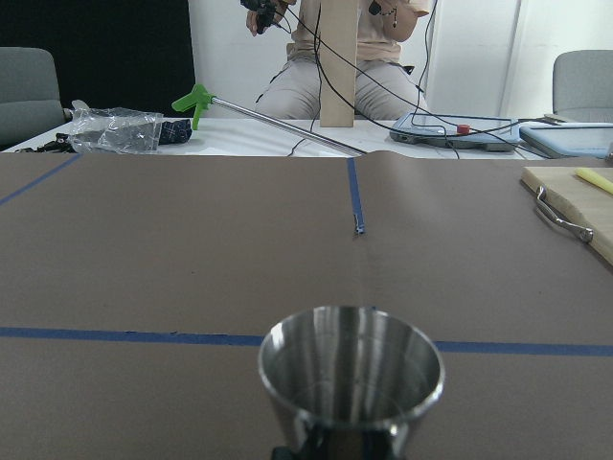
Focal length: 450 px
Depth estimate for point (440,17), please. I need it in mm. Tell me briefly.
I'd estimate 2325 mm.
Let me know the depth of point (5,287). I need it in mm. Tell me briefly.
Approximately 353 mm.
Let me know how far beyond point (409,431) point (269,164) sits along the viewing direction. I need it in mm. Tell me briefly.
515 mm behind.
